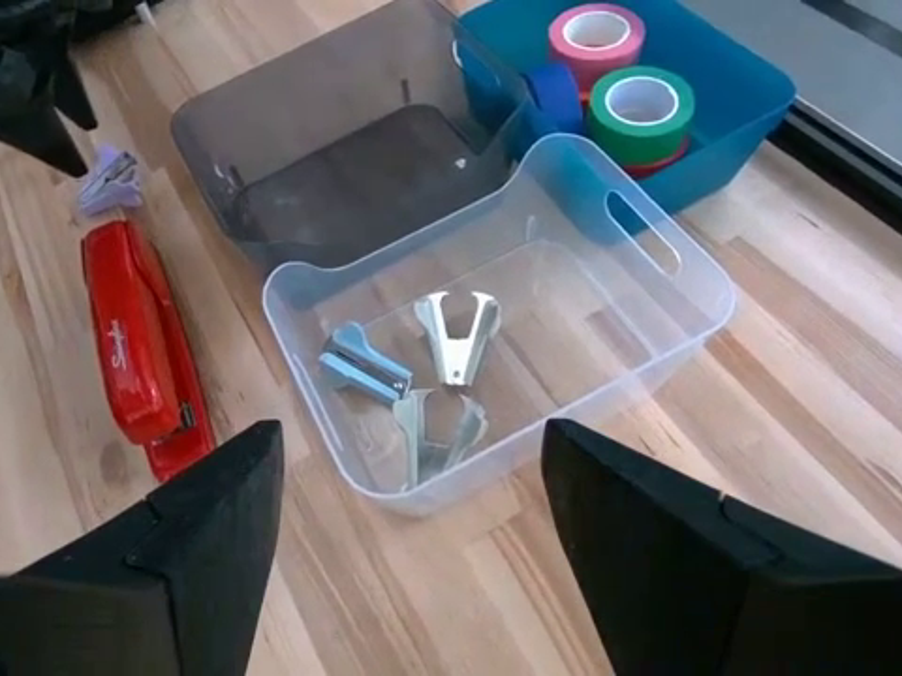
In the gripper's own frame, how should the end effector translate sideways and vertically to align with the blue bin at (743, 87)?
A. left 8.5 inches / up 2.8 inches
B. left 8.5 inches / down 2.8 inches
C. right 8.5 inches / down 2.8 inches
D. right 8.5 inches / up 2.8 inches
D
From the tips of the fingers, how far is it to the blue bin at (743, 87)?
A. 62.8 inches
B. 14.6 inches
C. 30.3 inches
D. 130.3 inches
B
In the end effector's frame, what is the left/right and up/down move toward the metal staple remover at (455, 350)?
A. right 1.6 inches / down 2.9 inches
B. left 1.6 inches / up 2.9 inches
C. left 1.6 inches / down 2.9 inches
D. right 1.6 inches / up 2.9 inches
A
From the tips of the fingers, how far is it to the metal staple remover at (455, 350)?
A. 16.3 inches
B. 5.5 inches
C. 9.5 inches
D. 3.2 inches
C
